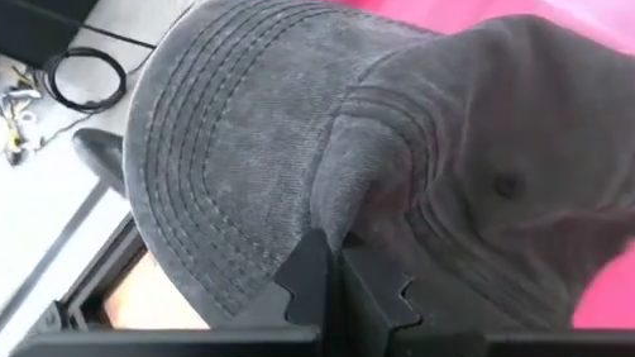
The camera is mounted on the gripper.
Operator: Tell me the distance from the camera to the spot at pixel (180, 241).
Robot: ~5.0 in
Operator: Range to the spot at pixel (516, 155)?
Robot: ~5.2 in
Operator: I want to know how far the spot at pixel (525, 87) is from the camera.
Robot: ~5.1 in
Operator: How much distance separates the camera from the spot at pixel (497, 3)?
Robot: ~8.7 in
